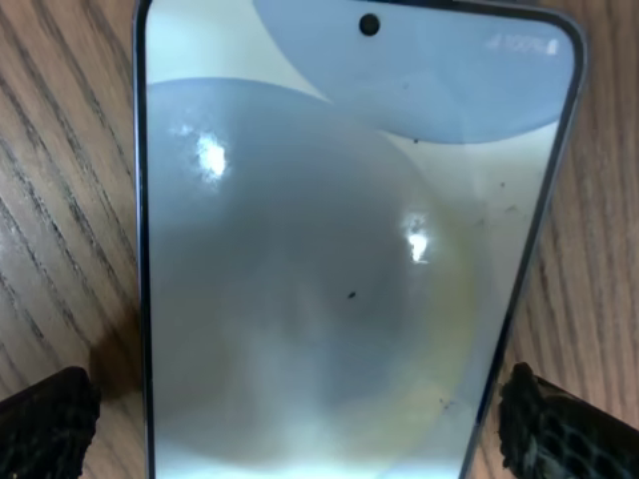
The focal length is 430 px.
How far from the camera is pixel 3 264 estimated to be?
91 mm

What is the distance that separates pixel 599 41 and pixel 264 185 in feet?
0.24

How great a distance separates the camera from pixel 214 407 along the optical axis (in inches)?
3.96

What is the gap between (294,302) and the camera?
0.10 metres

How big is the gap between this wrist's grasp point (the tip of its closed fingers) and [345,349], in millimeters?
14

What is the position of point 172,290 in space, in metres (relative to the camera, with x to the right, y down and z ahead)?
(-0.032, 0.011, 0.093)

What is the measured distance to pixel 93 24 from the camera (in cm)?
7.8

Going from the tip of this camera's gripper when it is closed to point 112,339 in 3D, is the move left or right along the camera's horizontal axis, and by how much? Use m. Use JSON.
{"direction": "left", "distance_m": 0.044}

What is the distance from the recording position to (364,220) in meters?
0.09

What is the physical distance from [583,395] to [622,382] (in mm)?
10

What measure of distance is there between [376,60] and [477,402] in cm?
8.4

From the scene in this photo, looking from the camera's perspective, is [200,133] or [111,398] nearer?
[200,133]

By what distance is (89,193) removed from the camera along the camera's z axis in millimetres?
87

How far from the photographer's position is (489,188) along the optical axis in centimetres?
9.2

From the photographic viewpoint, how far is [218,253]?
0.09 m

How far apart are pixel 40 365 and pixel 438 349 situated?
94 millimetres

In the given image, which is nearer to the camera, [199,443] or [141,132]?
[141,132]

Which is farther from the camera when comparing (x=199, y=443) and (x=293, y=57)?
(x=199, y=443)

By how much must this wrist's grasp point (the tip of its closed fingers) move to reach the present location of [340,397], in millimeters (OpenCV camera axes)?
(9, 3, 6)

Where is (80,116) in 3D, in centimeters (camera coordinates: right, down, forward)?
(-4.7, -2.4, 8.3)

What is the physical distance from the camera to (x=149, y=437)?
4.10 inches

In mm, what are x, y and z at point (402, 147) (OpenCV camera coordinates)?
(17, -19, 88)

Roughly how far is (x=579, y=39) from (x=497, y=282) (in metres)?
0.05

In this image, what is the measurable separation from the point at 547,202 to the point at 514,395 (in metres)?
0.04

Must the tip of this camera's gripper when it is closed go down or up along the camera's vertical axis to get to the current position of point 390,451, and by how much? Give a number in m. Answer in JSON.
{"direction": "down", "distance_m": 0.018}
